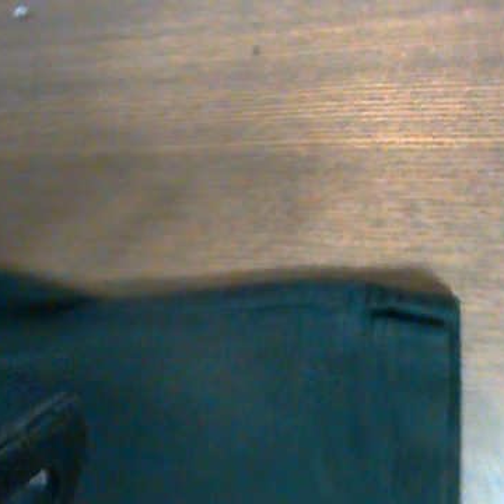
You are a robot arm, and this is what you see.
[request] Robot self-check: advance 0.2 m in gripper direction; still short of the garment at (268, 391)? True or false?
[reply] False.
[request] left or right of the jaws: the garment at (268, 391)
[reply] The garment at (268, 391) lies to the gripper's left.
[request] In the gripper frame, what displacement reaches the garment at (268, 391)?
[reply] Move the gripper 0.012 m to the left, 0.071 m down and 0.087 m forward.
